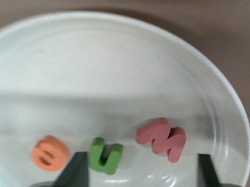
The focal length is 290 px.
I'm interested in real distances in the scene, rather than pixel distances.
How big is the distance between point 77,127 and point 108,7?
8.6 cm

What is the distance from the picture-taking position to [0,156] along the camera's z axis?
0.724 feet

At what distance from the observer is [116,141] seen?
0.678 feet

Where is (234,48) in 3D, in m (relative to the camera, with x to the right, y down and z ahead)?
(0.067, -0.027, 0.165)

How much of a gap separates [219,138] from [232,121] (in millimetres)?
17

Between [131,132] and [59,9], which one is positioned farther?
[131,132]

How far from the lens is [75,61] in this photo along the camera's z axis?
18.0 cm

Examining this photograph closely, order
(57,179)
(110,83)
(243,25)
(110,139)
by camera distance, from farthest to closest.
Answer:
(110,139) > (110,83) > (243,25) > (57,179)

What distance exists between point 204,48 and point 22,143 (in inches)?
5.65

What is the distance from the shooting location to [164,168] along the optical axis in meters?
0.21

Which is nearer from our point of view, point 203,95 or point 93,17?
point 93,17

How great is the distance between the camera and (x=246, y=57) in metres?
0.17

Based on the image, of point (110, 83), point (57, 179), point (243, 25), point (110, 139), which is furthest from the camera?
point (110, 139)

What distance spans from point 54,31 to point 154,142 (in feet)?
0.31

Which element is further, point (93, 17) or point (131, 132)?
point (131, 132)

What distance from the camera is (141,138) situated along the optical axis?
0.19 meters

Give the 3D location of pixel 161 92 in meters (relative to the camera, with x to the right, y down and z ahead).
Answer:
(0.024, -0.001, 0.182)

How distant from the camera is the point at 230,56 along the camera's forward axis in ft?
0.55

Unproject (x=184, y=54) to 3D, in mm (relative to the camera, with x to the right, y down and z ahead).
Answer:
(33, -22, 157)

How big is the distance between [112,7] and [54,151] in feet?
0.36

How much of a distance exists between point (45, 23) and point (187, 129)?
11.1 cm

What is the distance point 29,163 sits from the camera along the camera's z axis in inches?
8.88

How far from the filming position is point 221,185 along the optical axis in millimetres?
121
